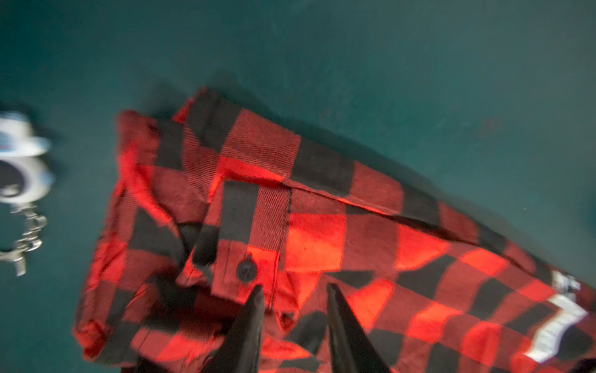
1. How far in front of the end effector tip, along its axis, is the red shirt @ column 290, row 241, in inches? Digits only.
1.5
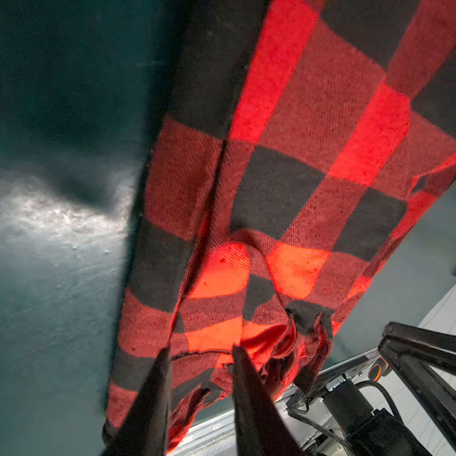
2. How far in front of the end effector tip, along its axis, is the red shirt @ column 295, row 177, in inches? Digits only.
1.7
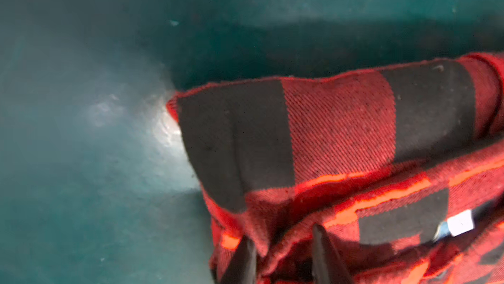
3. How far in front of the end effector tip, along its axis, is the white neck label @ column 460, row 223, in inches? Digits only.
0.8
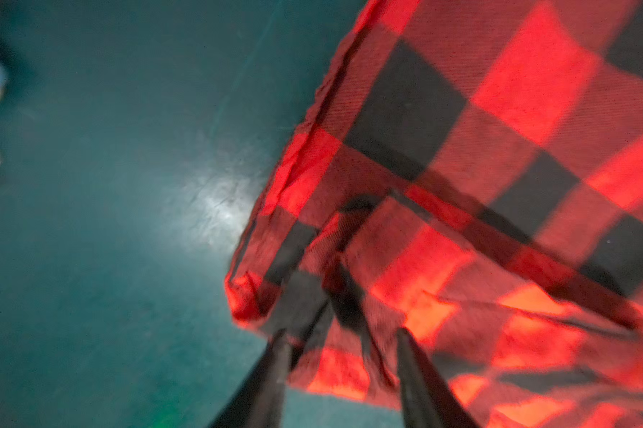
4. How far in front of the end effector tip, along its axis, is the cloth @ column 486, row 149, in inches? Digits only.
2.1
